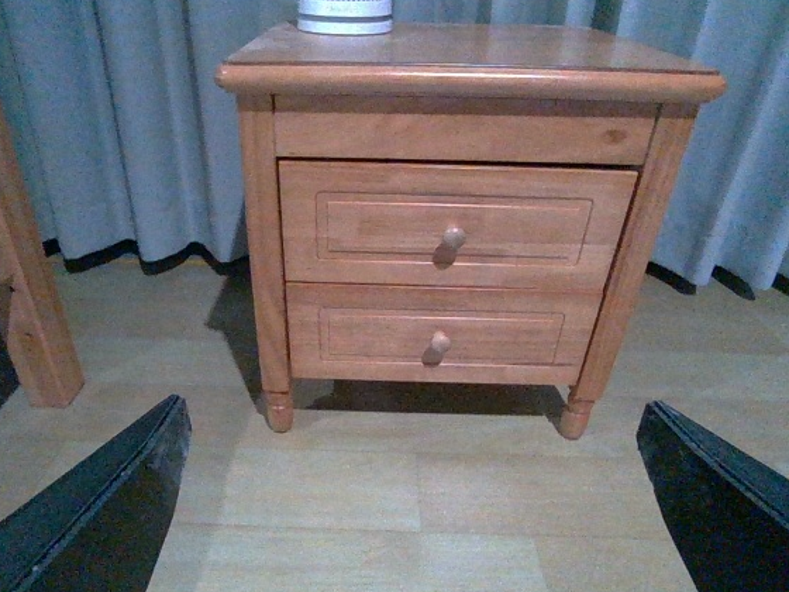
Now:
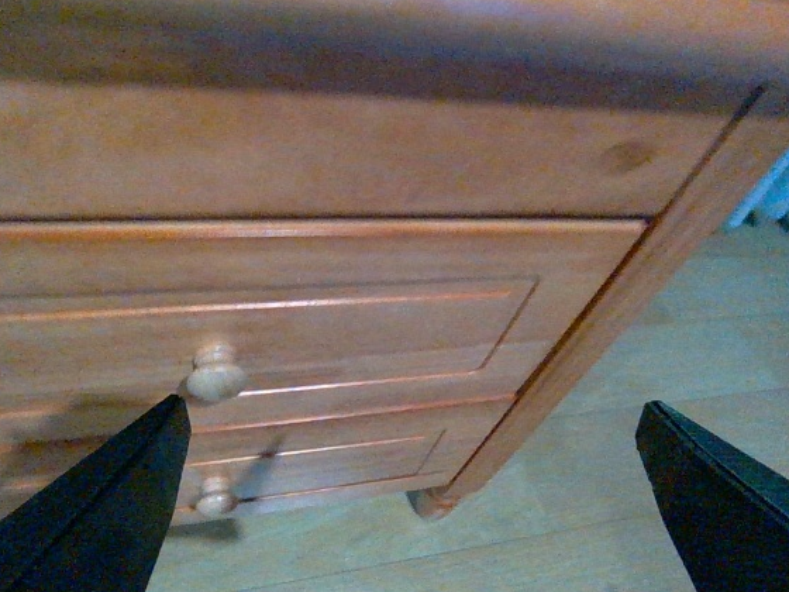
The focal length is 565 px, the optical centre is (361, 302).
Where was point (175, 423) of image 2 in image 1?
on the gripper
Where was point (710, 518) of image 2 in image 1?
on the gripper
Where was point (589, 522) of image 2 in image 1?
hidden
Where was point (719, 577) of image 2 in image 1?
on the gripper
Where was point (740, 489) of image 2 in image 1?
on the gripper
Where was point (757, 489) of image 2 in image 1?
on the gripper
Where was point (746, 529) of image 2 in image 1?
on the gripper
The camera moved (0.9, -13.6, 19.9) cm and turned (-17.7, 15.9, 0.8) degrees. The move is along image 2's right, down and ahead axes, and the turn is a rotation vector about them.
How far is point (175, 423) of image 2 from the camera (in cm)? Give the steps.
Same point in image 1: it moves with the camera, so can't triangulate
Estimated depth ≈ 9.5 cm
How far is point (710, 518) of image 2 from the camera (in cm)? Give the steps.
Same point in image 1: it moves with the camera, so can't triangulate
Estimated depth ≈ 8.2 cm
